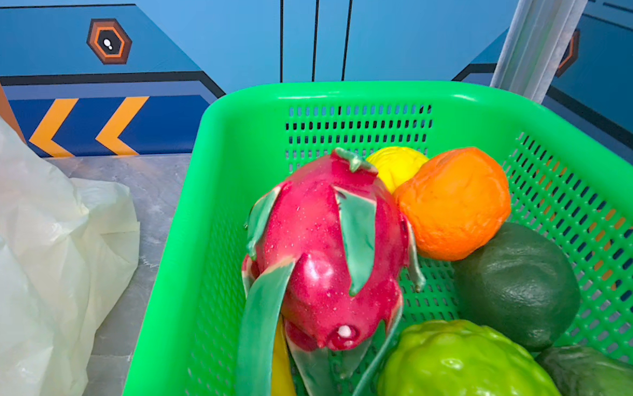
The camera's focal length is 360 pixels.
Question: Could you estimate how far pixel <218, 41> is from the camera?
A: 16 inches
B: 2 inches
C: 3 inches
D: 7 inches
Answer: A: 16 inches

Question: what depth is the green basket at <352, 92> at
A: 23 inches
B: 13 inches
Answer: B: 13 inches

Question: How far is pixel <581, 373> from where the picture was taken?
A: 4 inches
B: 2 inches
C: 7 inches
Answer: C: 7 inches

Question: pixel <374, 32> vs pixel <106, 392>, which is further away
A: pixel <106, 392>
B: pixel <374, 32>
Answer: B: pixel <374, 32>

